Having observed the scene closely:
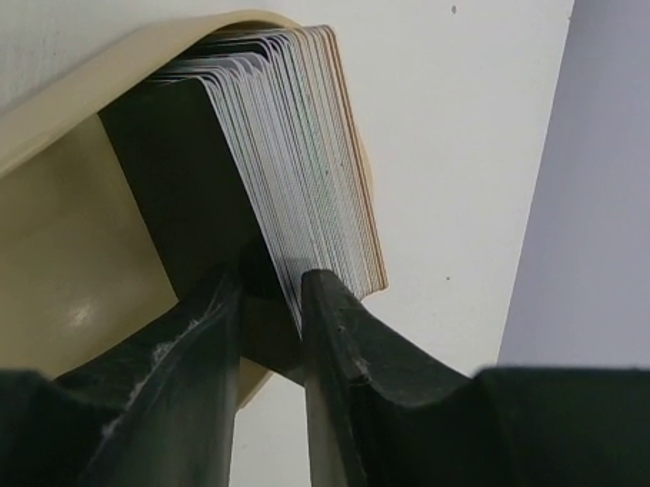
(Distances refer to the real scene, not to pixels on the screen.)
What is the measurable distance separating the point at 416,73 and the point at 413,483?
248 millimetres

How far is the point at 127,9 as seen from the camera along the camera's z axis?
6.20 inches

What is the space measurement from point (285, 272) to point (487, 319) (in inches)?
11.30

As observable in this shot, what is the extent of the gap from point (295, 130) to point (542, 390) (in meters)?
0.105

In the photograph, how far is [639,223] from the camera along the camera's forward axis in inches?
15.01

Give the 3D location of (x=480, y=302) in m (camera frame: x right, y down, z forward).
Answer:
(0.100, 0.037, 0.376)

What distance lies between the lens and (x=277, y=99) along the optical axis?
126 mm

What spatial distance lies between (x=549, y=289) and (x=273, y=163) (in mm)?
341

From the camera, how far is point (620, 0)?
0.385m

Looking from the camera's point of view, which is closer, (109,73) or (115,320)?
(109,73)

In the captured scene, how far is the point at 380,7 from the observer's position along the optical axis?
239mm

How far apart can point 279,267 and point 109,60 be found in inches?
2.84

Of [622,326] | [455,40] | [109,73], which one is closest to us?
[109,73]

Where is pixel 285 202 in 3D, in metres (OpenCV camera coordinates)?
(-0.010, -0.010, 0.131)

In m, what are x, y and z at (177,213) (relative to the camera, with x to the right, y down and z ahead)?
(-0.041, -0.008, 0.153)

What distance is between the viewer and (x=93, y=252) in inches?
6.57

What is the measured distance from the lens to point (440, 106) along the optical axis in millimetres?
290

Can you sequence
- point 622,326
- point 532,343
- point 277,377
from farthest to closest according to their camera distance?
point 532,343 > point 622,326 > point 277,377

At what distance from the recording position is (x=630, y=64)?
383mm

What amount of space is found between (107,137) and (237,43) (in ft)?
0.179

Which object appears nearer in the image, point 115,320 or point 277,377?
point 115,320

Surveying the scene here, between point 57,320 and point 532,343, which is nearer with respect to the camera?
point 57,320

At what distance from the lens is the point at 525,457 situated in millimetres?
32
